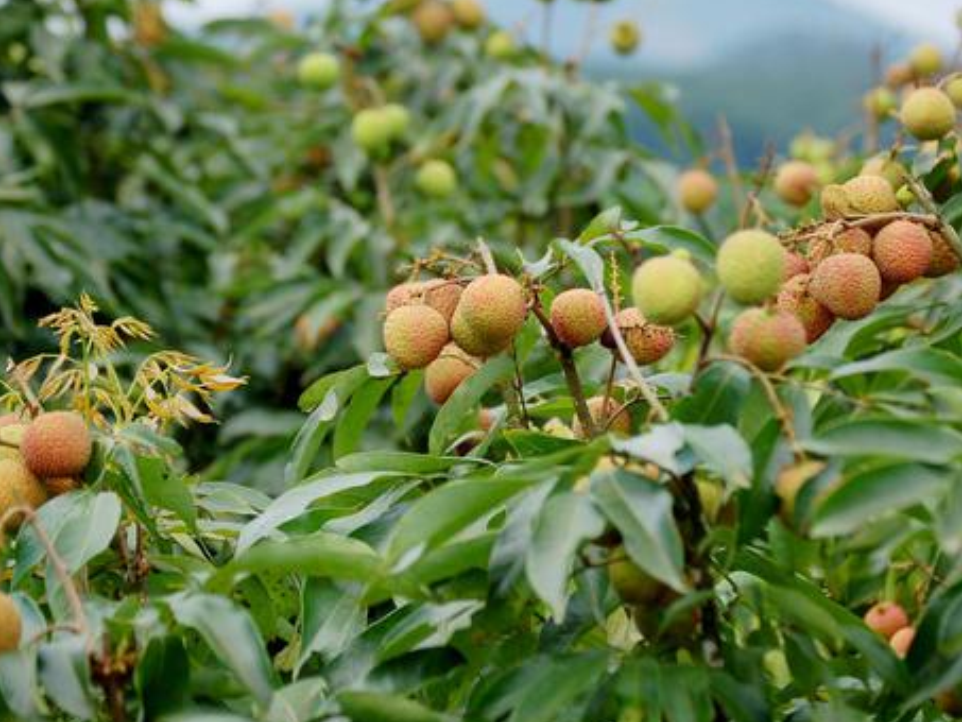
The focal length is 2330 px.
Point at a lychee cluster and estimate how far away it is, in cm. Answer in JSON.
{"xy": [9, 463], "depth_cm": 104.4}
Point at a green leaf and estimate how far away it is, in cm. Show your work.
Pixel: (642, 523)
Endpoints: (608, 470), (686, 589)
Span in pixels = √((686 - 608)² + (589 - 470)²) = 142 px
Actual span ≈ 5.5 cm
Depth = focal length × actual span / span in pixels = 2330 × 5.5 / 142 = 90.2 cm
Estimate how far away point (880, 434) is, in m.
0.894
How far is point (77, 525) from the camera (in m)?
1.005
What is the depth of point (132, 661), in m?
0.958
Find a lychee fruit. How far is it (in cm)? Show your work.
Pixel: (489, 315)
Endpoints: (468, 351), (510, 279)
Span in pixels = √((510 - 468)² + (351 - 279)²) = 83 px
Actual span ≈ 3.7 cm
Depth = focal length × actual span / span in pixels = 2330 × 3.7 / 83 = 103.9 cm
